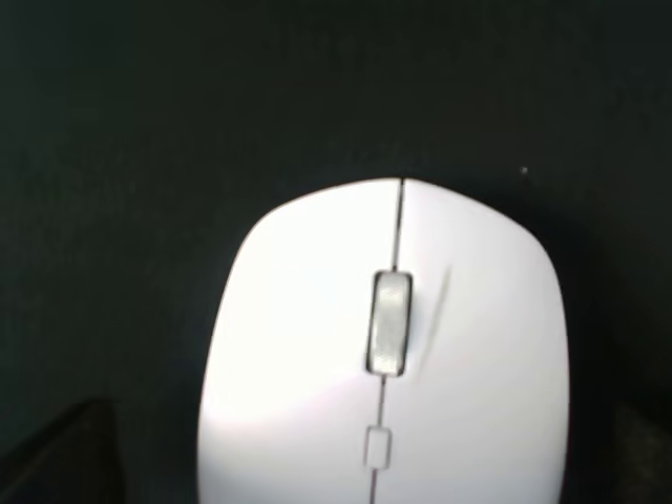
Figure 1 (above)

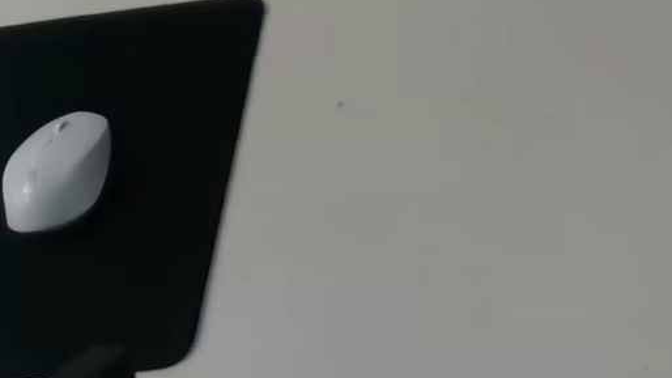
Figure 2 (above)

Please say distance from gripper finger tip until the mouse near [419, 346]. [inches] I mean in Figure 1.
Roughly 0.8 in.
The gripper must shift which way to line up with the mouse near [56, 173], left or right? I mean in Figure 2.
Should be left.
